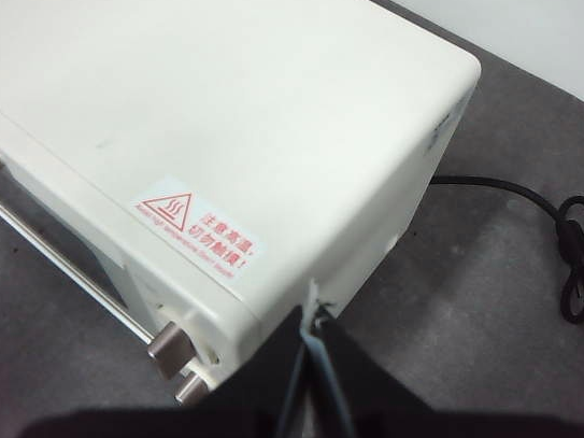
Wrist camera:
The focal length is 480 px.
**Please determine whether the surface at <101, 44> is closer to the camera than the surface at <154, 226>. Format: JSON**
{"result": false}

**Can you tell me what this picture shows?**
A cream-white toaster oven with a red and white warning sticker on top sits on a dark grey surface, with its cord off to the right and part of a gripper at the bottom edge.

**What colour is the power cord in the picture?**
The power cord is black.

**Which object, the surface at <451, 249> or the surface at <88, 39>, has more distance to the camera? Format: JSON**
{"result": "surface at <451, 249>"}

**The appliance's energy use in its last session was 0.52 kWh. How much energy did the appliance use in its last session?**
0.52 kWh.

**is the oven @ <173, 97> further away than 12cm from cam
Format: JSON**
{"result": true}

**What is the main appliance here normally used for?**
It is normally used for baking, toasting or heating food.

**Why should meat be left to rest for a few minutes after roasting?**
Resting lets the juices settle back through the meat so it stays moist when cut.

